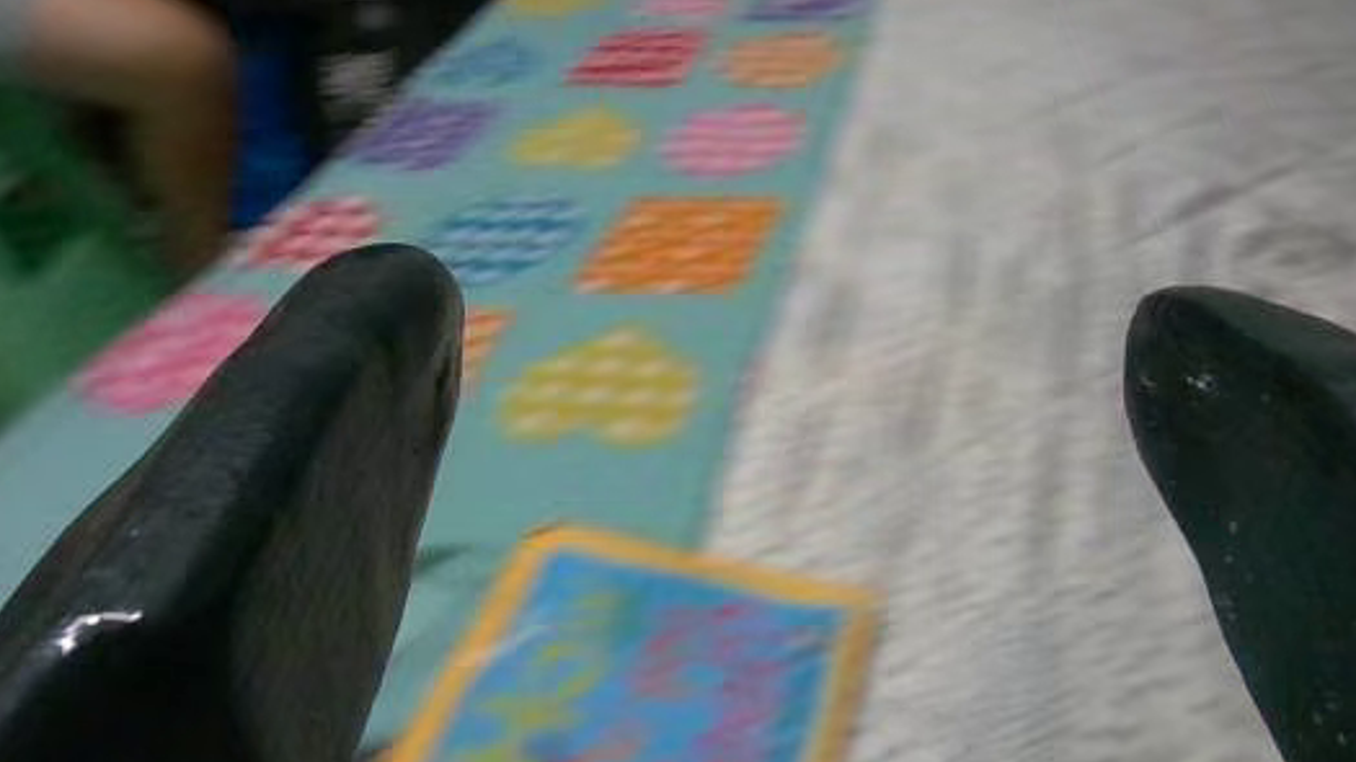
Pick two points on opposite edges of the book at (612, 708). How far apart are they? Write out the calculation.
Actual size ~ 18.8 cm
Edge pixels: (443, 670), (841, 760)
Size in pixels = sqrt((841 - 443)**2 + (760 - 670)**2) = 408 px
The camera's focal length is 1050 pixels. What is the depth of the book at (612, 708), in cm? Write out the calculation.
Depth = focal length * actual size / size in pixels = 1050 * 18.8 / 408 = 48.4 cm
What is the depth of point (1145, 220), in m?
0.75
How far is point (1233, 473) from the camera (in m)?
0.09
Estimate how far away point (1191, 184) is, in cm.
78.3
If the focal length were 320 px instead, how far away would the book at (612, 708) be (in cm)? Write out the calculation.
Depth = focal length * actual size / size in pixels = 320 * 18.8 / 408 = 14.7 cm
